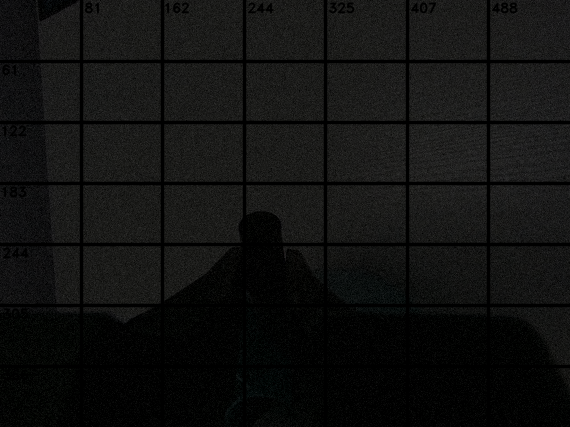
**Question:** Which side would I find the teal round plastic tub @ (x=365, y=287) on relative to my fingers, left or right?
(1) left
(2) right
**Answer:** 2

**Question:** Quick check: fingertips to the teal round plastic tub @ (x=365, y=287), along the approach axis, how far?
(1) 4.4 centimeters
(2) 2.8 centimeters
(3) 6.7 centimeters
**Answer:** 2

